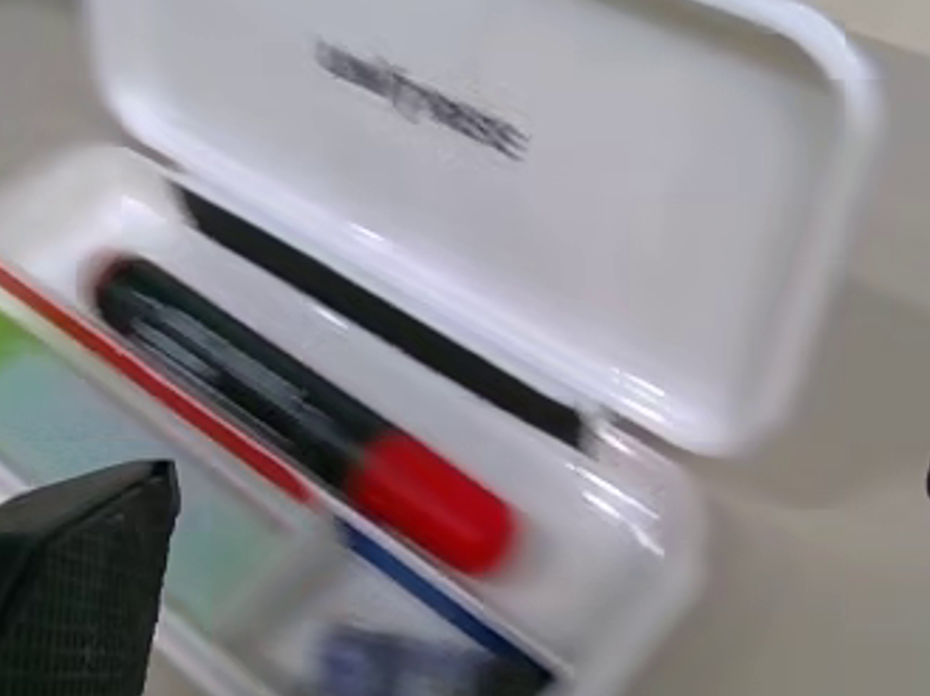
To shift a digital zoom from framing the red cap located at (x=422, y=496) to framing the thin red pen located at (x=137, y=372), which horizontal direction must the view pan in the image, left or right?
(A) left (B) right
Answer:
(A) left
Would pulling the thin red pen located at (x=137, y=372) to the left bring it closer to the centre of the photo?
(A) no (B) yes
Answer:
(A) no
